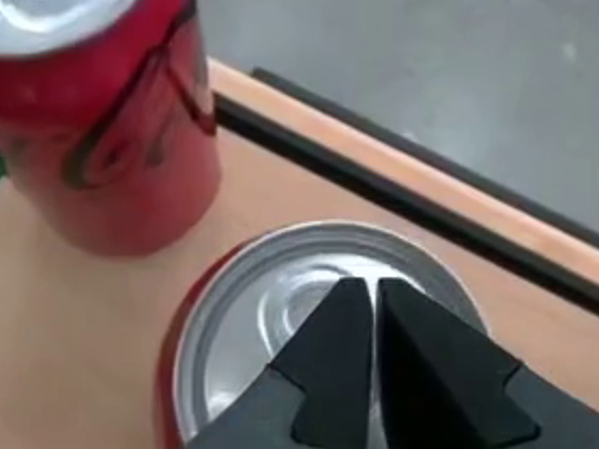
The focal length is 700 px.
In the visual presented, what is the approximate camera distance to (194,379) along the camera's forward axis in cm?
10.7

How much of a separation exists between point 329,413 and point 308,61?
125.8 centimetres

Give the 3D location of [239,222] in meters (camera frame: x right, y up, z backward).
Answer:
(-0.021, 0.001, -0.247)

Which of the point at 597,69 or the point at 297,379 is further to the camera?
the point at 597,69

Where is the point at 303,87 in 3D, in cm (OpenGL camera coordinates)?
(0.9, 25.1, -126.3)

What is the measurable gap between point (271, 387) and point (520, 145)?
49.04 inches

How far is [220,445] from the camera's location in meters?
0.060

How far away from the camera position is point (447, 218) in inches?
10.29

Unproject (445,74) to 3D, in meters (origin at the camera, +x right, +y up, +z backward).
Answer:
(0.273, 0.281, -1.283)

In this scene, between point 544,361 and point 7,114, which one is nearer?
point 7,114

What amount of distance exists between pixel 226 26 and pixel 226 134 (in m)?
1.101

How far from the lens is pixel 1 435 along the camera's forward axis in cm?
22.3

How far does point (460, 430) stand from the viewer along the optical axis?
6.4 cm

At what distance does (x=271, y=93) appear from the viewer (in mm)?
298

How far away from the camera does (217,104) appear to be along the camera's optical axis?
293 mm

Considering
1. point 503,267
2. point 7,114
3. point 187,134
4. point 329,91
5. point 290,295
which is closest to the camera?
point 290,295

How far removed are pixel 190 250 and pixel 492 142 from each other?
1.078 m

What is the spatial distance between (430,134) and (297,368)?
1.203 meters

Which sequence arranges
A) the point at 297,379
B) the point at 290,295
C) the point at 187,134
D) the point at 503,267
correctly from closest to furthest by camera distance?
the point at 297,379 → the point at 290,295 → the point at 187,134 → the point at 503,267

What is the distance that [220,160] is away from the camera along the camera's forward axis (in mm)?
254

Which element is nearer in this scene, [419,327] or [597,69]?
[419,327]

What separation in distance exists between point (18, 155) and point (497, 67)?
4.085 feet

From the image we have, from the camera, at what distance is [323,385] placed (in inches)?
2.75
